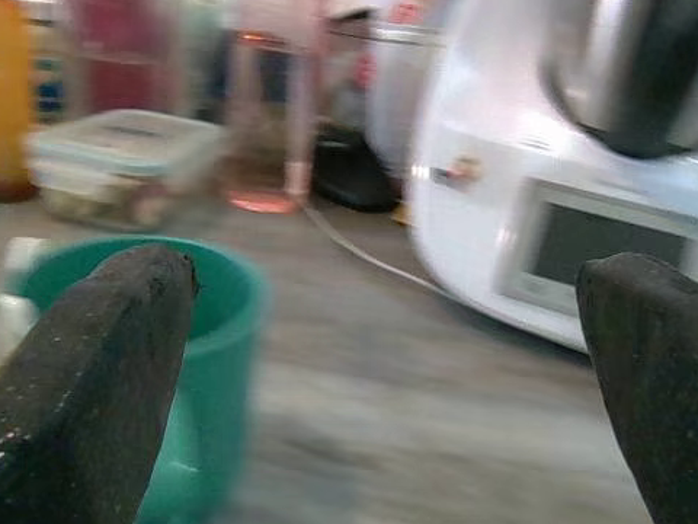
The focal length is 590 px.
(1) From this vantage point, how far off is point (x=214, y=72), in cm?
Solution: 62.9 cm.
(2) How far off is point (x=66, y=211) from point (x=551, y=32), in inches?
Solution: 15.2 in.
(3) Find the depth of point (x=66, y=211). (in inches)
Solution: 17.2 in.
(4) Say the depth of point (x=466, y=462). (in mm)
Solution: 278 mm.
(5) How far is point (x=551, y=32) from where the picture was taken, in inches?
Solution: 17.2 in.
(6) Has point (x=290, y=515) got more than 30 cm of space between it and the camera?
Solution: No.
